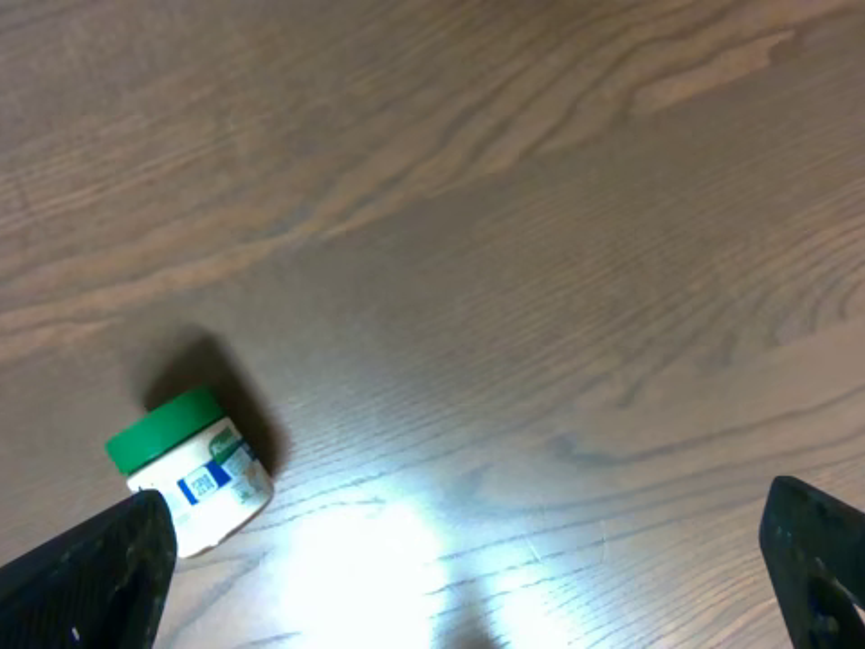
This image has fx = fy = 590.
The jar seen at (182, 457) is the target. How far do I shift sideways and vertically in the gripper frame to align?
Left 0.152 m, down 0.130 m.
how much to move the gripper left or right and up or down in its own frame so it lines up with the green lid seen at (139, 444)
Left 0.178 m, down 0.126 m.
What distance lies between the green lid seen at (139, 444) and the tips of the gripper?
~0.292 m.
